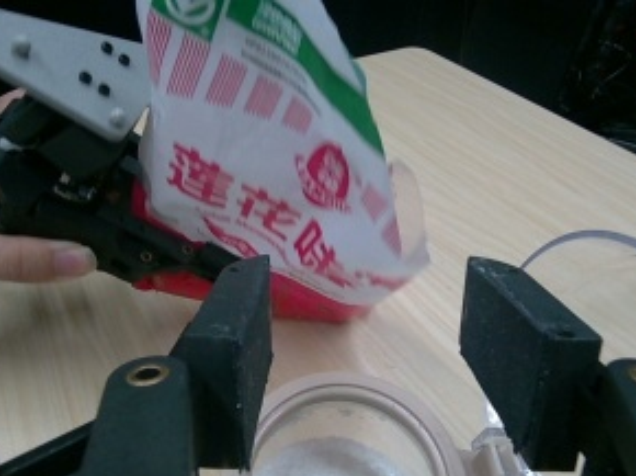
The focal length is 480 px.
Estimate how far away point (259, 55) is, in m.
0.165
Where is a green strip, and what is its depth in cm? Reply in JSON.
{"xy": [351, 104], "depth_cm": 18.4}
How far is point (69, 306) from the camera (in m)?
0.313
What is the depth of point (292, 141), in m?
0.187
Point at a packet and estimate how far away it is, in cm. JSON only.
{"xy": [266, 180], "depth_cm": 19.8}
